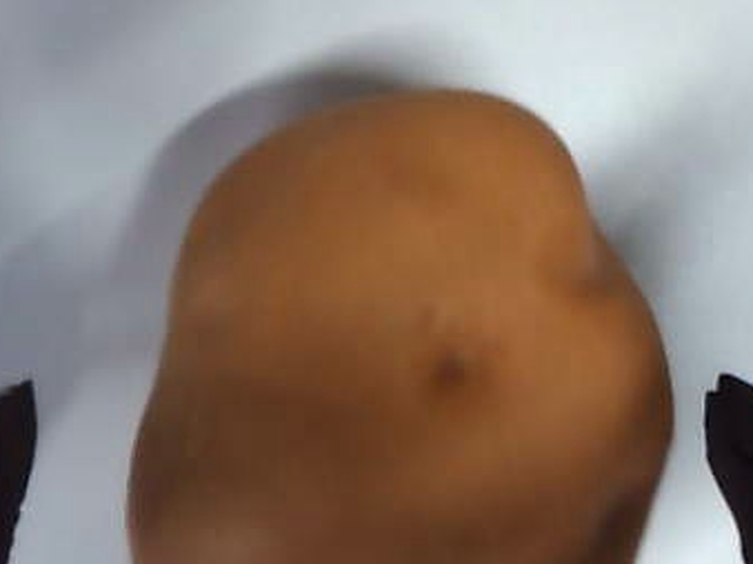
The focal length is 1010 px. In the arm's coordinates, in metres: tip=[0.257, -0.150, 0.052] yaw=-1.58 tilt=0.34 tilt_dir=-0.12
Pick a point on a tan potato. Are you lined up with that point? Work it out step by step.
Tan potato: pixel (405, 440)
Spot straight below the gripper: (374, 414)
Offset right in the image ≈ 0.002 m
Offset up in the image ≈ 0.003 m
Image right, in the arm's axes = (cos(yaw), sin(yaw)) = (cos(-1.58), sin(-1.58)) = (-0.009, -1.000)
Image up, in the arm's axes = (-sin(yaw), cos(yaw)) = (1.000, -0.009)
Move = offset right × image right + offset up × image up = 0.002 × (-0.009, -1.000) + 0.003 × (1.000, -0.009) = (0.003, -0.002) m
Goal = tip + move = (0.257, -0.150) + (0.003, -0.002) = (0.260, -0.152) m
Length of the move = √(0.003² + (-0.002)²) = 0.004 m
Lined up (within 0.02 m)? 0.004 < 0.02, so yes
